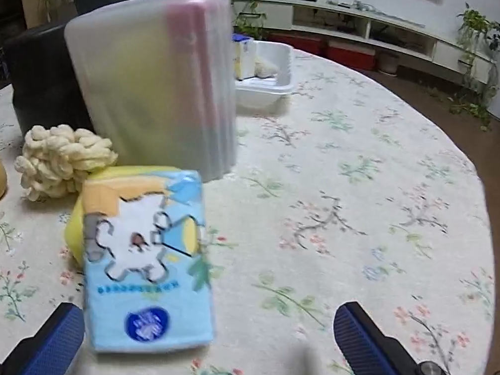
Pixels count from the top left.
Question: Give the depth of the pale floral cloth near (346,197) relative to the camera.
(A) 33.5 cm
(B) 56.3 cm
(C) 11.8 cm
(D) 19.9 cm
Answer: (D) 19.9 cm

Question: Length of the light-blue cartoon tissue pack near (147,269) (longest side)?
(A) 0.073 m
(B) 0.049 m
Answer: (A) 0.073 m

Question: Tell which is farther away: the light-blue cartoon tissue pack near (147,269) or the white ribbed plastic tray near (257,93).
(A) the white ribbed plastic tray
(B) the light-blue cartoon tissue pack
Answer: (A) the white ribbed plastic tray

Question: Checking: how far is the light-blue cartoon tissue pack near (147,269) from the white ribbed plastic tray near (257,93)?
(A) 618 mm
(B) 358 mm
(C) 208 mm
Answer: (C) 208 mm

